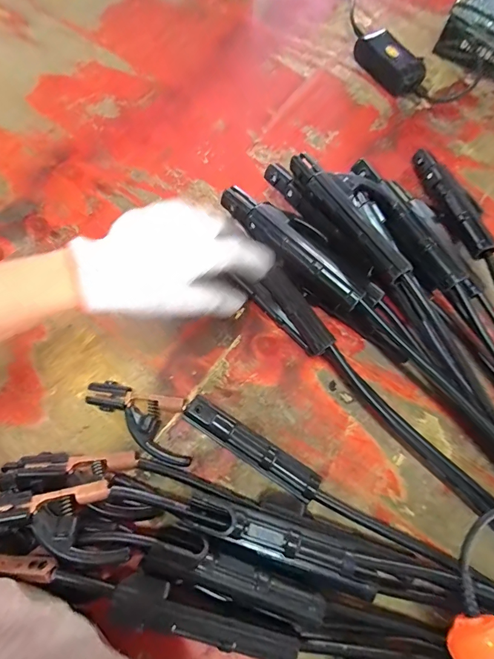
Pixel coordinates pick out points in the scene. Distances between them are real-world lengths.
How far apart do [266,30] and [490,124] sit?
17.75 inches

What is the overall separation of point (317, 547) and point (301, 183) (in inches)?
15.32

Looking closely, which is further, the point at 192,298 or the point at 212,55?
the point at 212,55

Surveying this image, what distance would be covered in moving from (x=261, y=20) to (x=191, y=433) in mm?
797

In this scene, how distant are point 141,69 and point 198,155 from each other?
9.19 inches

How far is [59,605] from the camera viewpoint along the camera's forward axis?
0.949 ft

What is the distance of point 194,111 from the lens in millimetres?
614

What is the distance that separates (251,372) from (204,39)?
2.159 ft

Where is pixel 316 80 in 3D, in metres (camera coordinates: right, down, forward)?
(0.121, -0.435, 0.650)

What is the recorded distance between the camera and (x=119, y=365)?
436 millimetres

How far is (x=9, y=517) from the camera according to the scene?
31.0 centimetres

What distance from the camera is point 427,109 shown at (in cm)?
64.0

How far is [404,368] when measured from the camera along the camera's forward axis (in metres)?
0.455

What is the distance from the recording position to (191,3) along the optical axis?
74.8 cm

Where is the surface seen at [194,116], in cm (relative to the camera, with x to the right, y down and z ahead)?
(-8.6, -34.8, 60.8)

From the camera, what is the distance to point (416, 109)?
64.0 centimetres

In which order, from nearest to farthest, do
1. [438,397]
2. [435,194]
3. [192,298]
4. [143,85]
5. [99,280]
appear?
[99,280] < [192,298] < [438,397] < [435,194] < [143,85]

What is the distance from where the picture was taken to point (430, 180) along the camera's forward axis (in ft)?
1.761

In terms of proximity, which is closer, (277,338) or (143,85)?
(277,338)

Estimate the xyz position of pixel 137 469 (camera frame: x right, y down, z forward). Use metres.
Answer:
(-0.116, 0.148, 0.394)

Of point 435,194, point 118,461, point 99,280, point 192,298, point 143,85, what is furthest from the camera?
point 143,85

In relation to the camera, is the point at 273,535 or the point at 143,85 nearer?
the point at 273,535

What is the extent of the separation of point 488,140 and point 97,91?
65.7cm
